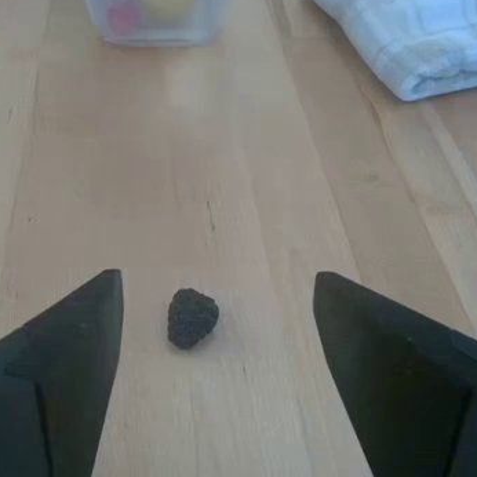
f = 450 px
If you use the white cloth at (445, 36) as a reference, is the small dark berry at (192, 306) on the left or the right in the photo?
A) right
B) left
B
Is the 1.1 cm finger gap wide enough to fit the small dark berry?
A) Yes
B) No
B
Judging by the image, which way, down or up, should the white cloth at (445, 36) go to reach the small dark berry?
A) down
B) up
A
